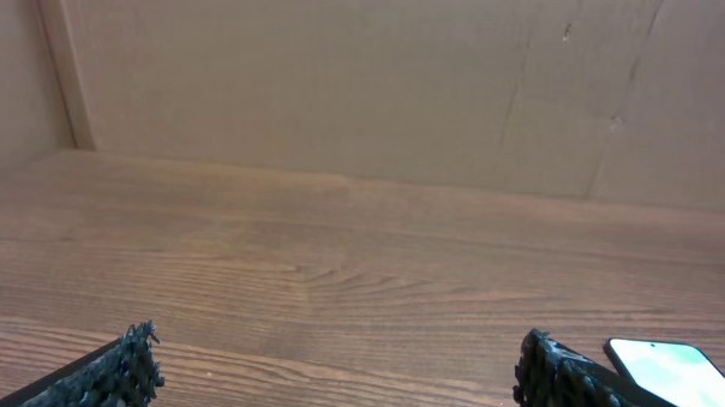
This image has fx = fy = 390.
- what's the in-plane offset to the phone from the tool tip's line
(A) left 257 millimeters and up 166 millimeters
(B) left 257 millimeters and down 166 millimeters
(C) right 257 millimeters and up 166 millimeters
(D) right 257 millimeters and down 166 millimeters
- D
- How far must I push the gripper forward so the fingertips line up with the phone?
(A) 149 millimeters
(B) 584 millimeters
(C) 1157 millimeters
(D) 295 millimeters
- A
